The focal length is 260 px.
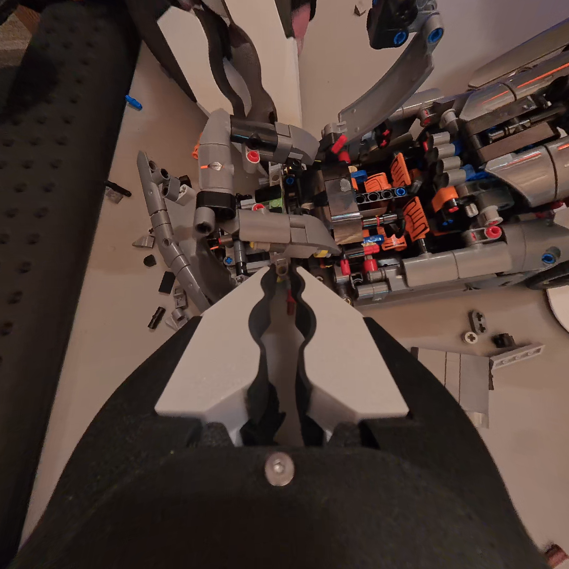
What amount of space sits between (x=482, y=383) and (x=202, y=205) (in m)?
0.18

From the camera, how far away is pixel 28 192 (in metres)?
0.20

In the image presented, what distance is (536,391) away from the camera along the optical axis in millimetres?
153

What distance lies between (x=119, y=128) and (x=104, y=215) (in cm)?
9.0

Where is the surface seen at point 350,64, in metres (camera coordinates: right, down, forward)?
(0.059, -0.199, 0.239)

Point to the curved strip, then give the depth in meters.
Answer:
(172, 238), 0.167 meters

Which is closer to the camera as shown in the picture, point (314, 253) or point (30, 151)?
point (314, 253)

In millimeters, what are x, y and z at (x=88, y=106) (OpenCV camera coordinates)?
(-165, -150, 220)

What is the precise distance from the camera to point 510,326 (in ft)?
0.54

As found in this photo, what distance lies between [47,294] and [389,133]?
24.8cm

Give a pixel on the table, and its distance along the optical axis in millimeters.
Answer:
[522,482], 141 millimeters

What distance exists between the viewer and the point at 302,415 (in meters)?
0.16

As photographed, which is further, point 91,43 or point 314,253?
point 91,43

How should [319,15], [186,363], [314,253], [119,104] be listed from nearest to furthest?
[186,363] → [314,253] → [119,104] → [319,15]

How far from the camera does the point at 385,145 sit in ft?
0.53

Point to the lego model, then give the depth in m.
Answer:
(357,211), 0.145 m

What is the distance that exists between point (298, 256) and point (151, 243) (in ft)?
0.41

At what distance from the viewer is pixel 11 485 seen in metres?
0.15

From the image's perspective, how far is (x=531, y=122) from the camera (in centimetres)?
12.0

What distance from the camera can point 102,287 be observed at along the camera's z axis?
0.632ft
